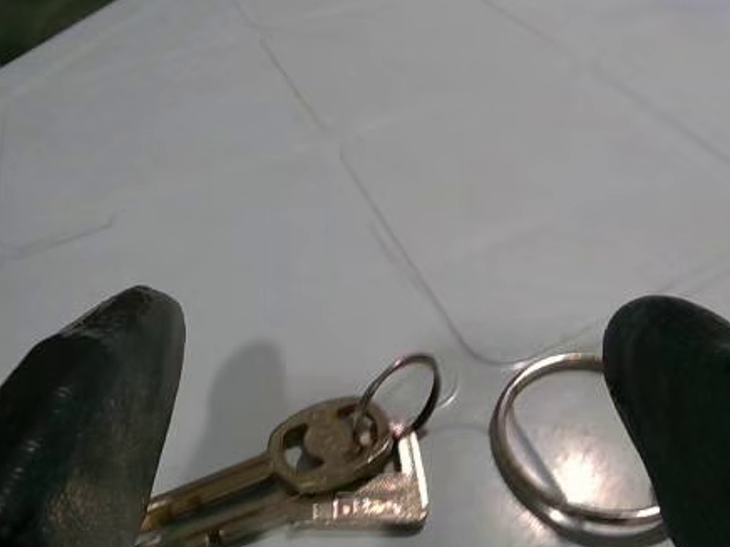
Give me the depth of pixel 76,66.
11.1 inches.
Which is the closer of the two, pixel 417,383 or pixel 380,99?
Pixel 417,383.
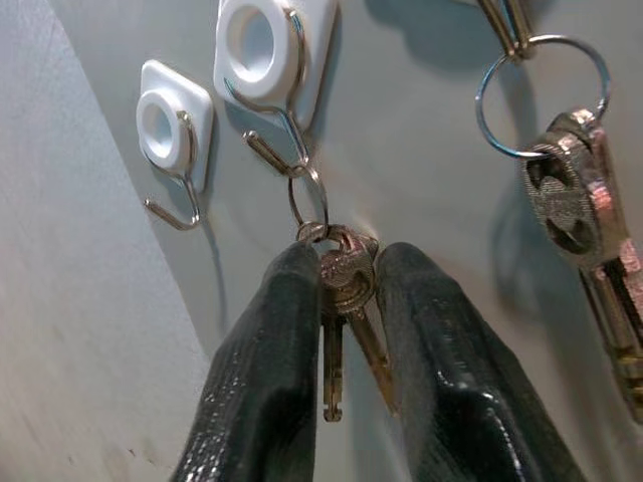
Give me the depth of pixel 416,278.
3.4 inches.
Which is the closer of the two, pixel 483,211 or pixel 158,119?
Pixel 483,211.
